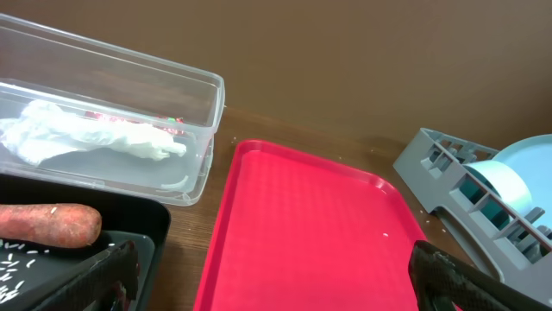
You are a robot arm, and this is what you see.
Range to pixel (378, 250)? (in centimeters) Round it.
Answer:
37 cm
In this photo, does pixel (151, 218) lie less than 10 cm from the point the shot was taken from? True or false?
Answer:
false
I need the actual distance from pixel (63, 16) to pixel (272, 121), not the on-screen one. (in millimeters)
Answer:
422 mm
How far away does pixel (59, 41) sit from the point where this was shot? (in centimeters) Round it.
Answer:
38 cm
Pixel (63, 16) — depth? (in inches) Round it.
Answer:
19 in
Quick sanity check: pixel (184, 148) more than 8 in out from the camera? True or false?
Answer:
true
